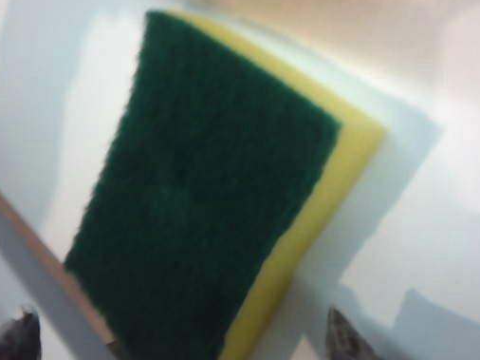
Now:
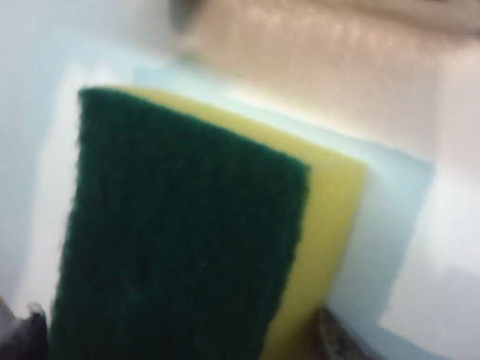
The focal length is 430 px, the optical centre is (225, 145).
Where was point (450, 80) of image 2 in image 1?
[408, 9]
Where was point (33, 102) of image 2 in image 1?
[62, 48]
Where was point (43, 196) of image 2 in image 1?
[71, 132]
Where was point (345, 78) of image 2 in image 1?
[329, 12]
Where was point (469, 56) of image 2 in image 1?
out of view
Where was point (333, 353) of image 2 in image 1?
on the gripper
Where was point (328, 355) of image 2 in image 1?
on the gripper
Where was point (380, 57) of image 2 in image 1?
out of view
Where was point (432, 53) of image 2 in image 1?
out of view
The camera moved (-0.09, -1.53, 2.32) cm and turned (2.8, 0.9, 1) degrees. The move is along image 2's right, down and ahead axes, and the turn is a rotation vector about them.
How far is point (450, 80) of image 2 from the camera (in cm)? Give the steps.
Same point in image 1: (408, 9)
Lens distortion: small
With the camera's turn undone = (408, 9) rotated by (-2.8, -0.9, -1) degrees = (395, 30)
Parallax in x = 395 − 450 = -55 px
Pixels from centre = 395 − 225 = 170 px
Depth = (focal length × move right − pixels from centre × move ahead) / parallax = (430 × (-0.09) − 170 × 2.32) / (-55) = (-38.7 − 394.4) / (-55) = -433.1 / (-55) = 7.9 cm
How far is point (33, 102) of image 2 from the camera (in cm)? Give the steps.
Same point in image 1: (62, 48)
Lens distortion: small
With the camera's turn undone = (62, 48) rotated by (-2.8, -0.9, -1) degrees = (54, 72)
Parallax in y = 72 − 102 = -30 px
Pixels from centre = 72 − 145 = -73 px
Depth = (focal length × move down − pixels from centre × move ahead) / parallax = (430 × (-1.53) − (-73) × 2.32) / (-30) = (-657.9 − (-169.36)) / (-30) = -488.54 / (-30) = 16.3 cm
